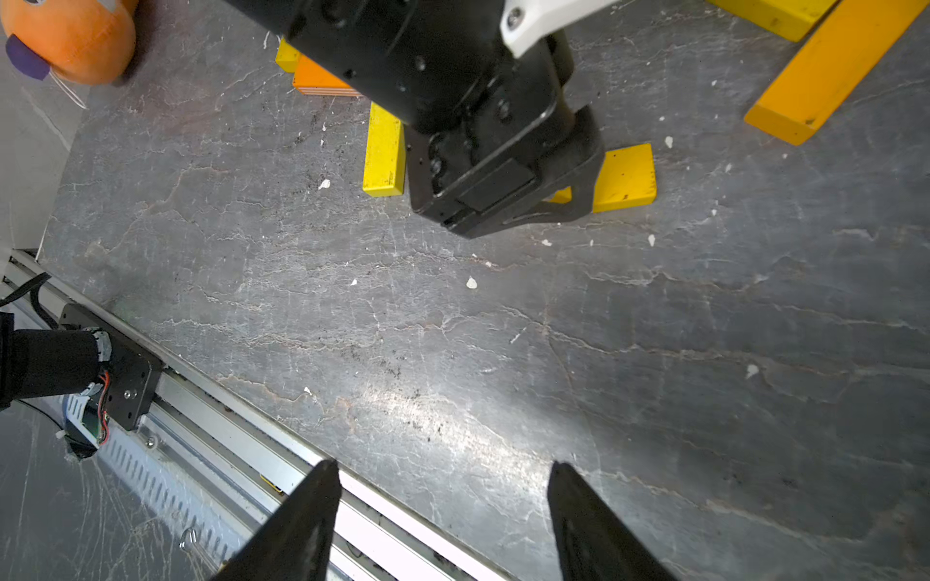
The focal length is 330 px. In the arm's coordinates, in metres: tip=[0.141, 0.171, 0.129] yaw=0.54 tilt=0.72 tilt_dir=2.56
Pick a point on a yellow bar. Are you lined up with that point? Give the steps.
Yellow bar: pixel (625, 188)
Spot straight below the gripper: (517, 409)
Error right in the picture ≈ 0.068 m
Error up in the picture ≈ 0.120 m
Picture right, in the arm's axes = (cos(yaw), sin(yaw)) = (cos(0.54), sin(0.54)) = (0.858, 0.514)
Picture up, in the arm's axes = (-sin(yaw), cos(yaw)) = (-0.514, 0.858)
Move = error right · picture right + error up · picture up = 0.068 · (0.858, 0.514) + 0.120 · (-0.514, 0.858) = (-0.003, 0.138) m
Target = tip + move = (0.141, 0.171) + (-0.003, 0.138) = (0.138, 0.309) m
Length of the move = √((-0.003)² + 0.138²) = 0.138 m
Lined up (within 0.02 m)? 0.138 ≥ 0.02, so no
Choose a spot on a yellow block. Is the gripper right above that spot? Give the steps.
Yellow block: pixel (799, 105)
Spot straight below the gripper: (517, 409)
Error right in the picture ≈ 0.147 m
Error up in the picture ≈ 0.148 m
Picture right, in the arm's axes = (cos(yaw), sin(yaw)) = (cos(0.54), sin(0.54)) = (0.858, 0.514)
Picture up, in the arm's axes = (-sin(yaw), cos(yaw)) = (-0.514, 0.858)
Move = error right · picture right + error up · picture up = 0.147 · (0.858, 0.514) + 0.148 · (-0.514, 0.858) = (0.050, 0.203) m
Target = tip + move = (0.141, 0.171) + (0.050, 0.203) = (0.191, 0.374) m
Length of the move = √(0.050² + 0.203²) = 0.209 m
Lined up (within 0.02 m)? 0.209 ≥ 0.02, so no
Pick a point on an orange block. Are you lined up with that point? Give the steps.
Orange block: pixel (315, 81)
Spot straight below the gripper: (517, 409)
Error right in the picture ≈ -0.166 m
Error up in the picture ≈ 0.251 m
Picture right, in the arm's axes = (cos(yaw), sin(yaw)) = (cos(0.54), sin(0.54)) = (0.858, 0.514)
Picture up, in the arm's axes = (-sin(yaw), cos(yaw)) = (-0.514, 0.858)
Move = error right · picture right + error up · picture up = -0.166 · (0.858, 0.514) + 0.251 · (-0.514, 0.858) = (-0.271, 0.130) m
Target = tip + move = (0.141, 0.171) + (-0.271, 0.130) = (-0.130, 0.301) m
Length of the move = √((-0.271)² + 0.130²) = 0.301 m
Lined up (within 0.02 m)? 0.301 ≥ 0.02, so no
